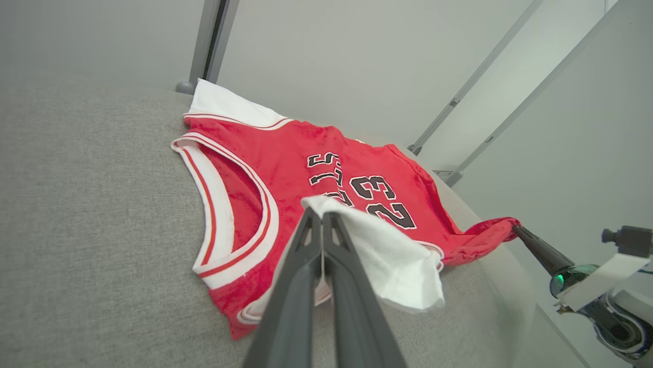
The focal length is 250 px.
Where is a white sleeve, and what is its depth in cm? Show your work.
Location: (216, 101)
Endpoints: (194, 97), (274, 123)
Span in pixels = √((274 − 194)² + (123 − 97)²) = 84 px
Actual span ≈ 10.7 cm
Depth = focal length × actual span / span in pixels = 250 × 10.7 / 84 = 31.8 cm
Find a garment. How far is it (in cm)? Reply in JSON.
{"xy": [266, 160], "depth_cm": 28.4}
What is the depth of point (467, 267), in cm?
38.7
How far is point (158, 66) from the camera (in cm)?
54.8
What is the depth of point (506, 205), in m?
1.079
